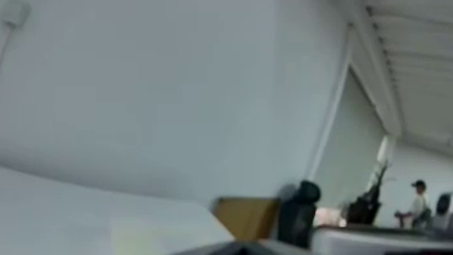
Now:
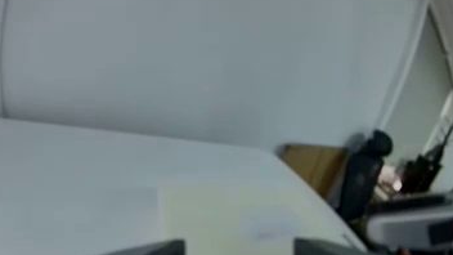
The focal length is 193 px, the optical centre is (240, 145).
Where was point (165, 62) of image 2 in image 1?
[120, 132]
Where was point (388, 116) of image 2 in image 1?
[315, 167]
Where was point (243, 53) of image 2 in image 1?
[182, 126]
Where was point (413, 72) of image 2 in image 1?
[342, 126]
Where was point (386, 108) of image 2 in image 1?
[314, 160]
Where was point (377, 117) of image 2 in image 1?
[306, 168]
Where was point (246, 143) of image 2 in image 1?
[185, 197]
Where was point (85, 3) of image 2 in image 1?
[64, 82]
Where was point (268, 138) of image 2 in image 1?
[205, 191]
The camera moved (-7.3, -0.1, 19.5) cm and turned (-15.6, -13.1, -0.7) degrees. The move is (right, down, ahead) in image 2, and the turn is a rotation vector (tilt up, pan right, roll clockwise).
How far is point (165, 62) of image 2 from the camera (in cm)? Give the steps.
Same point in image 1: (120, 132)
Lens distortion: too large to triangulate
Depth by eye ≈ 50.5 cm
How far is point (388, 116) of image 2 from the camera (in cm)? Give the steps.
Same point in image 1: (315, 167)
Lens distortion: too large to triangulate
Depth by eye ≈ 120.1 cm
